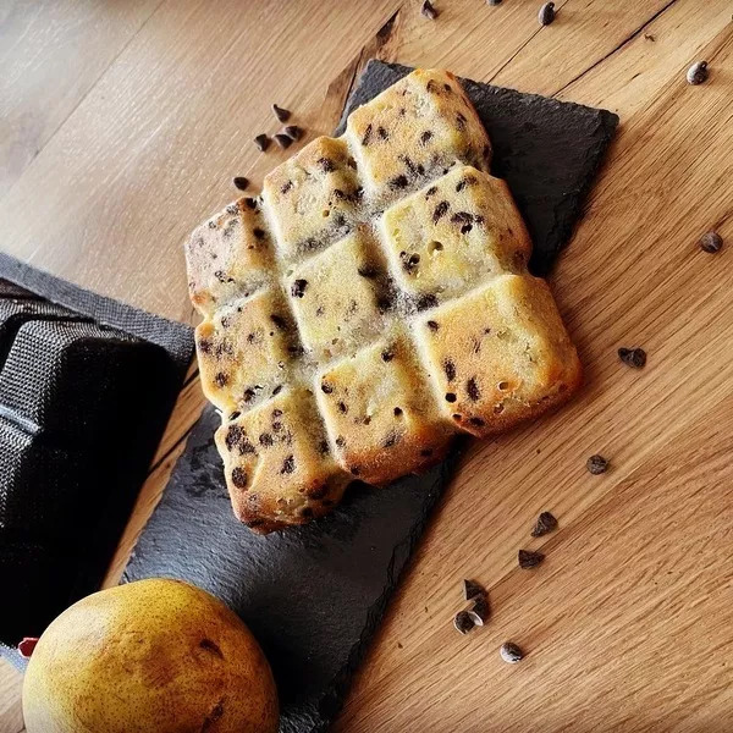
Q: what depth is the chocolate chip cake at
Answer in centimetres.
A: 49 centimeters
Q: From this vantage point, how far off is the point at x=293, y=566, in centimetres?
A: 53 centimeters
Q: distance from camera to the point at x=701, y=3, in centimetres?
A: 49 centimeters
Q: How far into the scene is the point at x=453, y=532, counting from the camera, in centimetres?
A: 50 centimeters
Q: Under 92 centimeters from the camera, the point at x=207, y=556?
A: Yes
